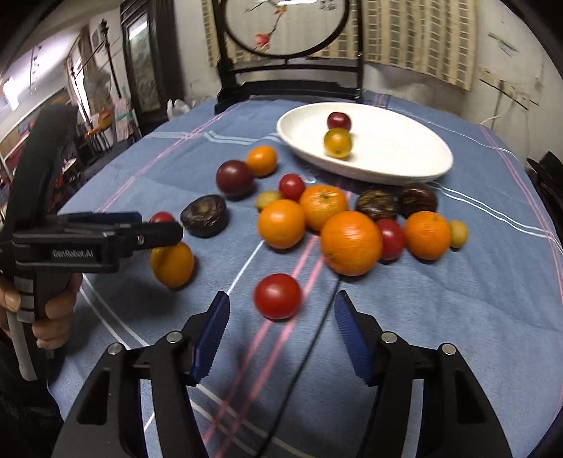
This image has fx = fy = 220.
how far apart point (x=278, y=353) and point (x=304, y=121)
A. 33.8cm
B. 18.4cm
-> A.
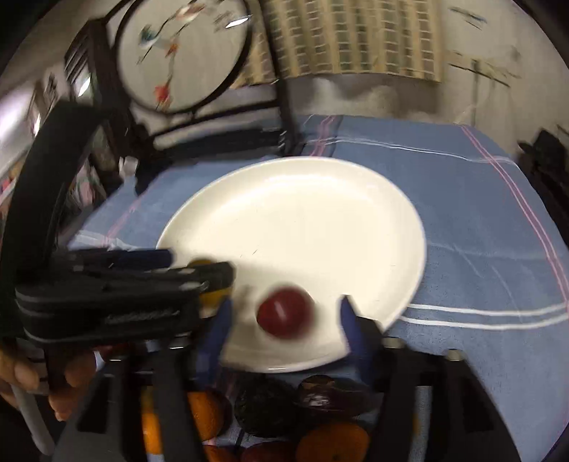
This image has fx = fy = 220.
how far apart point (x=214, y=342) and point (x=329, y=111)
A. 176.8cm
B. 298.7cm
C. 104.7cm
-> C.
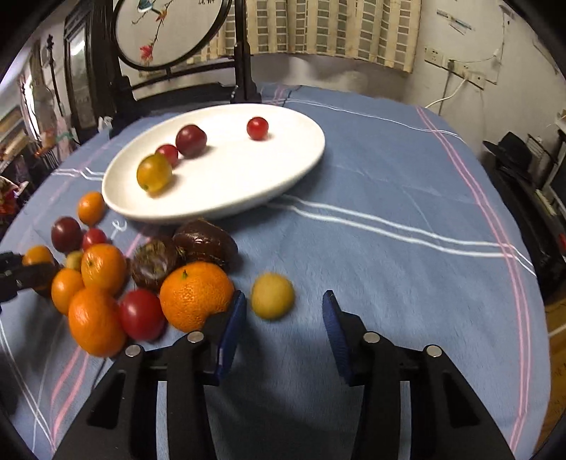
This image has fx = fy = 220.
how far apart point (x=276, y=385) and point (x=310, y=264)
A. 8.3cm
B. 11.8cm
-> A.
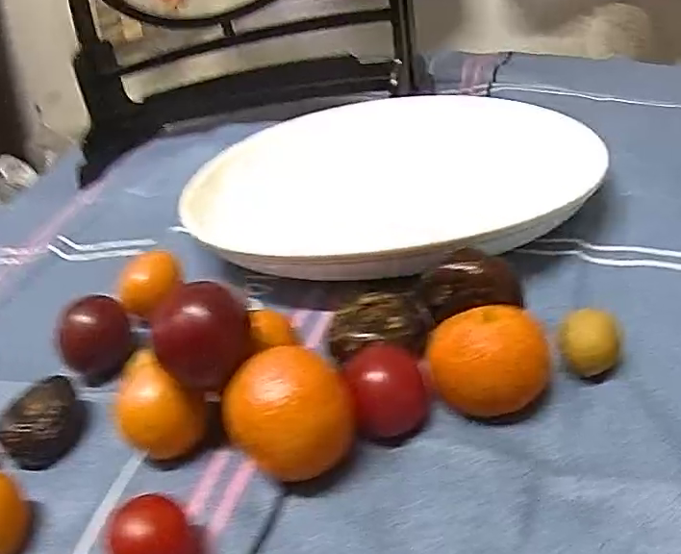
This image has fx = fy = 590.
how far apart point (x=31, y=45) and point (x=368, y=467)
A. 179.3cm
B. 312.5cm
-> A.
